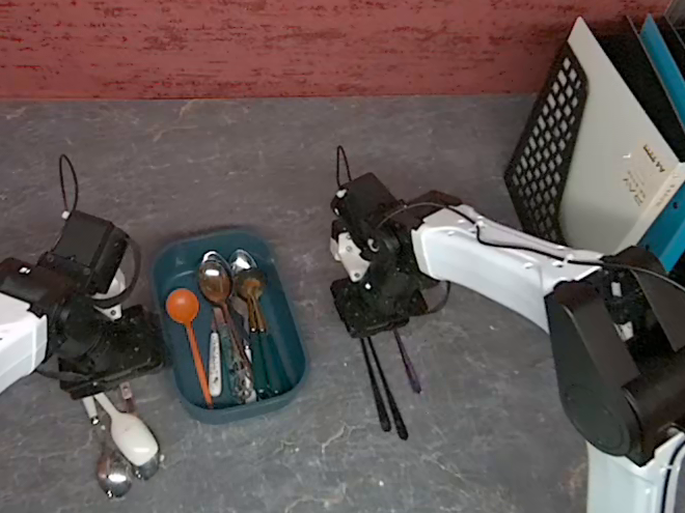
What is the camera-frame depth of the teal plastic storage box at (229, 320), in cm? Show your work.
Opposite edges: (209, 227), (249, 412)
Actual size: about 23.8 cm
Size in pixels = sqrt((249 - 209)^2 + (412 - 227)^2) = 189 px
Focal length: about 750 px
Distance = focal length * actual size / size in pixels = 750 * 23.8 / 189 = 94.4 cm
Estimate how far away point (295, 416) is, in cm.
90.6
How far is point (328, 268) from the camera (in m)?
1.040
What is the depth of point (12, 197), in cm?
111.3
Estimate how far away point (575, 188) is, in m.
0.961
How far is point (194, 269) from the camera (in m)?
1.016
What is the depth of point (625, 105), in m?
0.814
